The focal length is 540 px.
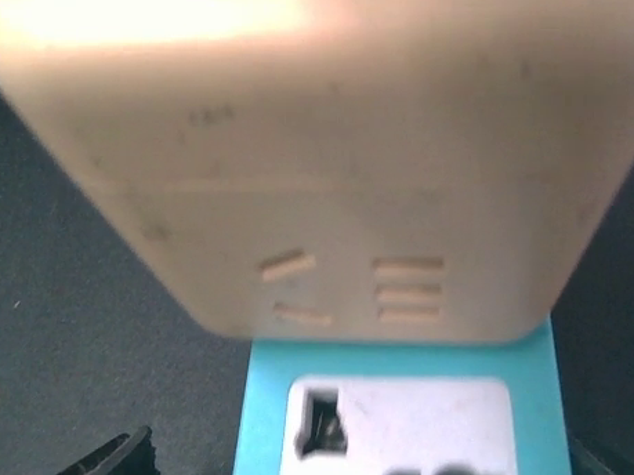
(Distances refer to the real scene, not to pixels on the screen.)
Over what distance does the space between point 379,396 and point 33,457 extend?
8.3cm

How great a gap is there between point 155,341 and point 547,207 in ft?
0.344

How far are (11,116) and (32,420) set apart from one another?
0.378ft

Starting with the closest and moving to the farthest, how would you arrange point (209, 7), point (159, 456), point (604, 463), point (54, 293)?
point (209, 7)
point (604, 463)
point (159, 456)
point (54, 293)

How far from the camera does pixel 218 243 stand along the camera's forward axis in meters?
0.063

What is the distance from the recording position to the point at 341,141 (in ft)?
0.148

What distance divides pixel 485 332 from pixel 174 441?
74 millimetres

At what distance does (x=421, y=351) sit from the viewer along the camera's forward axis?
0.282 ft

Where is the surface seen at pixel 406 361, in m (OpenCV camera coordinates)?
(0.015, 0.020, 0.085)

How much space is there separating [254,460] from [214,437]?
0.039 metres

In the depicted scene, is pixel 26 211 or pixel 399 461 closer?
pixel 399 461

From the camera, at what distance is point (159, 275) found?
0.071 m

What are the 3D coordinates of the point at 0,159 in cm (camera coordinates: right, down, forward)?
(-10.1, -2.5, 17.9)

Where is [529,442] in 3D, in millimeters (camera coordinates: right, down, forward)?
(31, 30, 77)

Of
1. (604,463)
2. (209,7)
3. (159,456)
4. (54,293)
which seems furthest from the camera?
(54,293)

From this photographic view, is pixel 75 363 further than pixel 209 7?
Yes

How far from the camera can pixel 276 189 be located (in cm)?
5.3

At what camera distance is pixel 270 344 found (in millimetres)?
90

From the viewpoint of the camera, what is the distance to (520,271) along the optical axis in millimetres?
63

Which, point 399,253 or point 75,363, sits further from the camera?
point 75,363

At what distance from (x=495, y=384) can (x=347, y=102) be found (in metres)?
0.057

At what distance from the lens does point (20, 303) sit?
0.143 meters

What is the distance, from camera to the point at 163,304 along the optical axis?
138 mm
